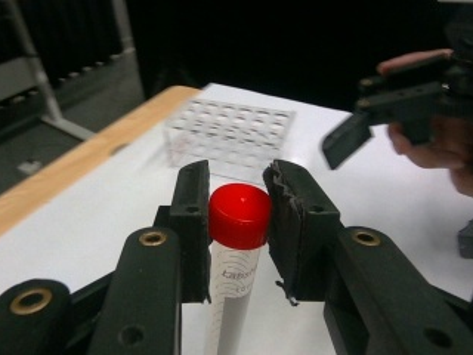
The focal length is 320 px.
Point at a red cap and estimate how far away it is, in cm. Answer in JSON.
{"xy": [238, 215], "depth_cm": 8.6}
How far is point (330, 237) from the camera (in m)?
0.074
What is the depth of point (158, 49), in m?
1.464
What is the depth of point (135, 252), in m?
0.066
